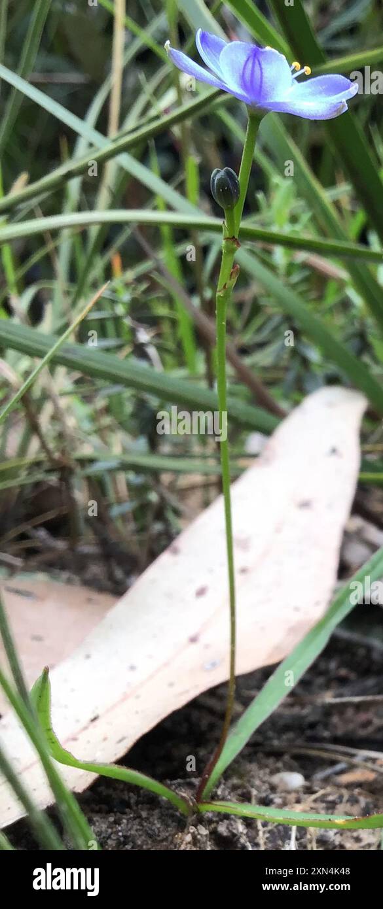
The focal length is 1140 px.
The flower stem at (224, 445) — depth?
13.4 cm.
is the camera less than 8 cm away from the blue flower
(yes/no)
No.
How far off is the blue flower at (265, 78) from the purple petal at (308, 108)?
0.5 cm.
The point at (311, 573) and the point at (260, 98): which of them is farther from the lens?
The point at (311, 573).
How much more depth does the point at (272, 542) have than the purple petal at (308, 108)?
8.0 cm.
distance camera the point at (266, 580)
19.0 cm.
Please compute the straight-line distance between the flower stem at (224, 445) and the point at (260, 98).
3.9 cm.
